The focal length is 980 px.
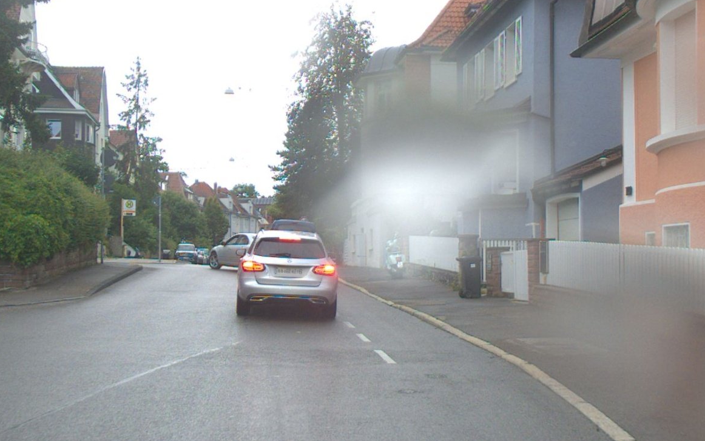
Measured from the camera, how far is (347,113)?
52.6 meters

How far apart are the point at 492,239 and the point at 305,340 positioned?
13.0 metres

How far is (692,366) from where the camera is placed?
10743 mm

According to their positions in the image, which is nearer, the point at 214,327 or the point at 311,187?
the point at 214,327

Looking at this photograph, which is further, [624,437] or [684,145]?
[684,145]

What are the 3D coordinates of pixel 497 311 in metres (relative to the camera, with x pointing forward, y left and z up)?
(17.81, -2.63, -1.57)

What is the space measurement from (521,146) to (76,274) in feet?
40.8

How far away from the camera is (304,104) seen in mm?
51131

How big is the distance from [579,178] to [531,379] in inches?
535

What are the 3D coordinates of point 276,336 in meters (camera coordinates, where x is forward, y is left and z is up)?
(13.90, 1.07, -1.58)

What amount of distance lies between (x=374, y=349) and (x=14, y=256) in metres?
12.0

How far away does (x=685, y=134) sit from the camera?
1516cm

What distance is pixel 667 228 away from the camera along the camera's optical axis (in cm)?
1588

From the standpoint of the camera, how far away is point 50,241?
22663mm

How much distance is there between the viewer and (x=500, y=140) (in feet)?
90.1

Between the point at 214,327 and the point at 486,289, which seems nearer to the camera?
the point at 214,327

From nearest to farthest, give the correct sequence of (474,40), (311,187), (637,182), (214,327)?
(214,327) < (637,182) < (474,40) < (311,187)

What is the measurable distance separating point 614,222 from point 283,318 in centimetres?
1012

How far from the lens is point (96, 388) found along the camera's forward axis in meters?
9.30

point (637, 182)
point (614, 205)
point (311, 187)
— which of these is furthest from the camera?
point (311, 187)

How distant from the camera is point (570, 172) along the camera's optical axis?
25246 millimetres

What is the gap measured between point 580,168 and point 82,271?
45.3 feet

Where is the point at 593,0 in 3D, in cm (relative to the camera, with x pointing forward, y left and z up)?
(1992, -485, 424)
